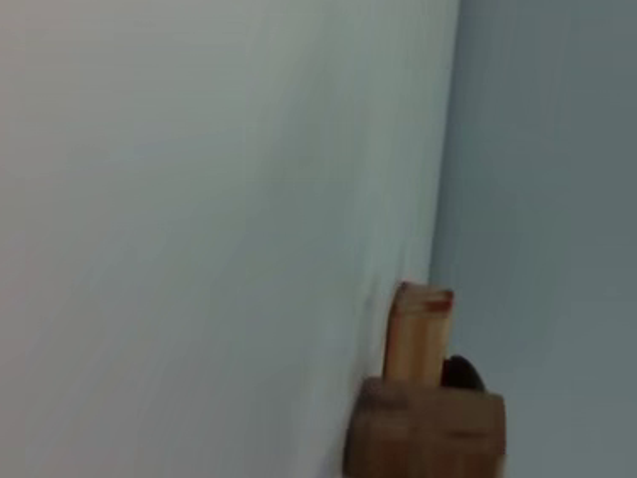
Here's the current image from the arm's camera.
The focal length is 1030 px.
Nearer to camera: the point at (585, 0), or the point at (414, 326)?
Looks like the point at (414, 326).

